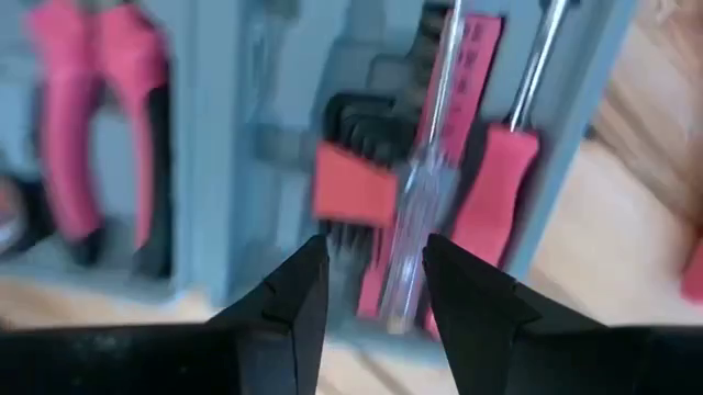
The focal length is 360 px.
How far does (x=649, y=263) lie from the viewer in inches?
5.96

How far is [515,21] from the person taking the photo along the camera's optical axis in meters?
0.11

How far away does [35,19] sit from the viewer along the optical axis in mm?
130

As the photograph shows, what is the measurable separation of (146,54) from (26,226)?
11.4cm

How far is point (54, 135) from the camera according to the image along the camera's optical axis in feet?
0.47

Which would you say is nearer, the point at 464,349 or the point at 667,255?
the point at 464,349

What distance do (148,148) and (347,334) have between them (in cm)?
10.5

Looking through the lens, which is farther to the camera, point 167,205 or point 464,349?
point 167,205

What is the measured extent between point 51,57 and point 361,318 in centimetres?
15.5

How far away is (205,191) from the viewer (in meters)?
0.13

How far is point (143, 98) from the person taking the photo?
0.423 ft

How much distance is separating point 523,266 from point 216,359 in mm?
129

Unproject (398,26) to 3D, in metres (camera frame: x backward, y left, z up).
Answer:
(-0.125, -0.017, 0.061)

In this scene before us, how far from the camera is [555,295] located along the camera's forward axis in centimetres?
16.1

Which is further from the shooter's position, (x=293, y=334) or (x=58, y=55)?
(x=58, y=55)

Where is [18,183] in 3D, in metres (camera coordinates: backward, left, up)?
(-0.162, 0.153, 0.007)

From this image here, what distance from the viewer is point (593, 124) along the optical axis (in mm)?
133
